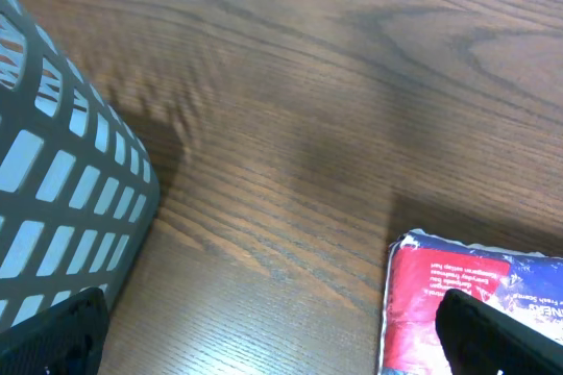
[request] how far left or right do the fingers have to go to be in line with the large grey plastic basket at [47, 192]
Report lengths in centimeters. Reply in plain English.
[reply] I need to move sideways to line up with the large grey plastic basket at [47, 192], and the move is 10.1 centimeters left.
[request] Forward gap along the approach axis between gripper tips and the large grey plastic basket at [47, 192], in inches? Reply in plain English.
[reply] The forward offset of the large grey plastic basket at [47, 192] from the gripper's fingertips along the tool axis is 2.5 inches.
